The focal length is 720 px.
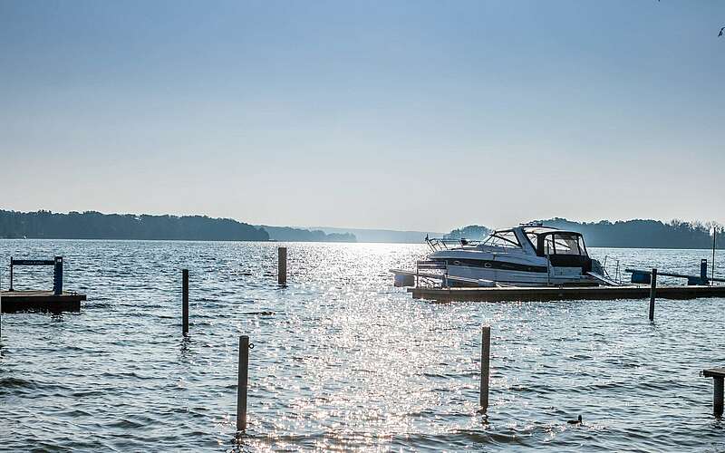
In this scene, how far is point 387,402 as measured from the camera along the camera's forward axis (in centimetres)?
1545

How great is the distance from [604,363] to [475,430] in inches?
341

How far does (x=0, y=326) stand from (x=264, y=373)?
9918 mm

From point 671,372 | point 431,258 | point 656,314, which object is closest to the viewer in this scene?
point 671,372

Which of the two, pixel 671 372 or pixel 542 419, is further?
pixel 671 372

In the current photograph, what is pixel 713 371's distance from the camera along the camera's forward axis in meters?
14.3

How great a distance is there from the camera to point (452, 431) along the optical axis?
13.4 m

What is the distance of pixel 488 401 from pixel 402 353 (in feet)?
23.4

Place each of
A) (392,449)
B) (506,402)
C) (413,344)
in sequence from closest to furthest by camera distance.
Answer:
1. (392,449)
2. (506,402)
3. (413,344)

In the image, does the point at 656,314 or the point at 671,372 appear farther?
the point at 656,314

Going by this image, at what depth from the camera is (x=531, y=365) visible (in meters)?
20.3

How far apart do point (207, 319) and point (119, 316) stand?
12.1 ft

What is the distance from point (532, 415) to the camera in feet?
47.9

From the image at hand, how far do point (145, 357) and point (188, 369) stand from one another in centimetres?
248

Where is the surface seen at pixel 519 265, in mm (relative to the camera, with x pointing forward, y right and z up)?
(38438, 8358, -2047)

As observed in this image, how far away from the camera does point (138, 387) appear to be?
1666 centimetres

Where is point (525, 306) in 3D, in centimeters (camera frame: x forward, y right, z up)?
(3591, 808, -398)

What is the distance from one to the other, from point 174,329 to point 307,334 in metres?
5.12

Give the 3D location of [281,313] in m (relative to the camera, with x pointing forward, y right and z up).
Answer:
(34.88, -3.91, -4.17)

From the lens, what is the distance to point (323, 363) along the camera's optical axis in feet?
66.2

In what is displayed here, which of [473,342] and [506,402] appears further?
[473,342]

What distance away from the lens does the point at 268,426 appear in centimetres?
1351

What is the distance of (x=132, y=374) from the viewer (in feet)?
59.6
